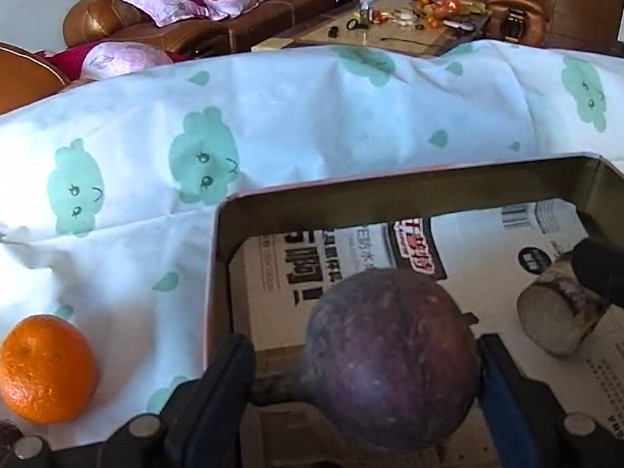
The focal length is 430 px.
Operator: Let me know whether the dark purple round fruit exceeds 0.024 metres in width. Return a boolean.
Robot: True
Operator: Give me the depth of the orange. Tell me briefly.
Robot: Maybe 0.12 metres.
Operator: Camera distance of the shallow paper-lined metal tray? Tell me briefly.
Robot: About 0.19 metres.
